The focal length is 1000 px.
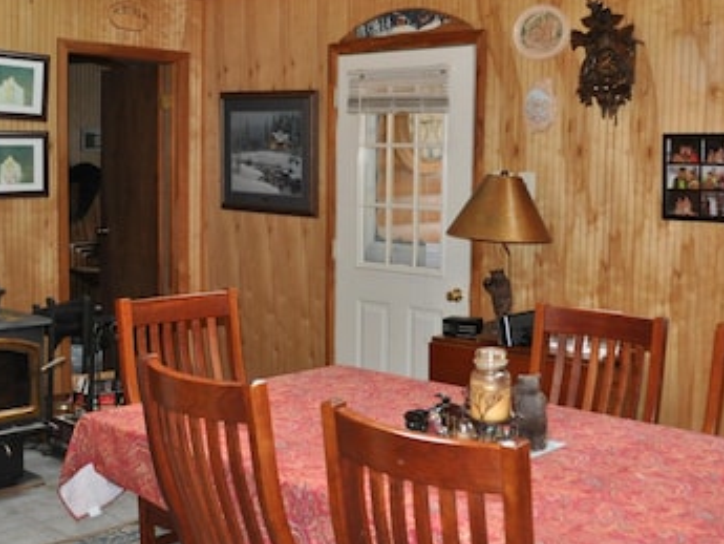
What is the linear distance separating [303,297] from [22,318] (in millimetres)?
1598

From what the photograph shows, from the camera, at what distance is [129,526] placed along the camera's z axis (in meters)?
3.92

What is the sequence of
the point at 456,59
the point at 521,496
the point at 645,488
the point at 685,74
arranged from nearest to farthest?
1. the point at 521,496
2. the point at 645,488
3. the point at 685,74
4. the point at 456,59

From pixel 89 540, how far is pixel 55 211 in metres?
2.12

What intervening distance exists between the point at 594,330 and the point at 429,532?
1413 millimetres

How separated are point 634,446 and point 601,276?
1.98 m

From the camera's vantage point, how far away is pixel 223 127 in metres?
5.90

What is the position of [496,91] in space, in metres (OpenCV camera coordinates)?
(0.61, -0.82, 4.49)

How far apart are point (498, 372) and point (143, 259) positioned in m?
4.56

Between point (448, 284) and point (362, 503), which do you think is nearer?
point (362, 503)

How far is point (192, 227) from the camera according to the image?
602 cm

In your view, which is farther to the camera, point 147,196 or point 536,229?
point 147,196

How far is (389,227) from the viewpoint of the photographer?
501cm

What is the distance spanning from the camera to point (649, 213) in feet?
13.2

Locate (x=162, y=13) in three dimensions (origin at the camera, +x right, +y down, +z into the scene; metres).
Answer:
(-1.12, -1.46, 5.71)

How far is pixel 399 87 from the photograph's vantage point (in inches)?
191

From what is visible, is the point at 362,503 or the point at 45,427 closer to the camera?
the point at 362,503

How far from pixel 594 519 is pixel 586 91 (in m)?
2.65

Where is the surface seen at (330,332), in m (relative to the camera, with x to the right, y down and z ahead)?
(-0.16, 0.32, 5.33)

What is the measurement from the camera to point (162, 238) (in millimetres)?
6165

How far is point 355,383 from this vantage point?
2.94m

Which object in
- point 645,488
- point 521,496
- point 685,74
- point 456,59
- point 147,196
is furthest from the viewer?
point 147,196

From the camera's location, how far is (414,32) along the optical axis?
4.77 m
